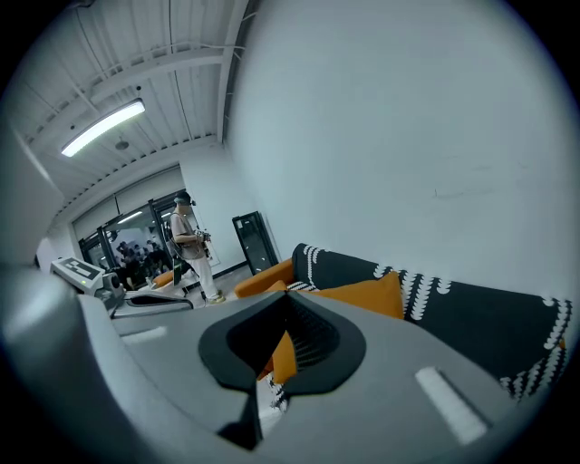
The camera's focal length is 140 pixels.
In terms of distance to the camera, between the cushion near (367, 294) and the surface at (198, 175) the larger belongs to the surface at (198, 175).
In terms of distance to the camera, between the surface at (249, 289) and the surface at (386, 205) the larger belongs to the surface at (249, 289).
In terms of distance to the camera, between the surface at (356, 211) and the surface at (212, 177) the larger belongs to the surface at (212, 177).
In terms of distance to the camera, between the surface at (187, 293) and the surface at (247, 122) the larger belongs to the surface at (187, 293).
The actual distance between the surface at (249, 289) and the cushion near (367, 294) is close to 88.5 cm.
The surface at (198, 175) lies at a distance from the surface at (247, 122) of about 166.4 cm.
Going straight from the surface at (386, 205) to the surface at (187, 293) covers 327.7 cm.
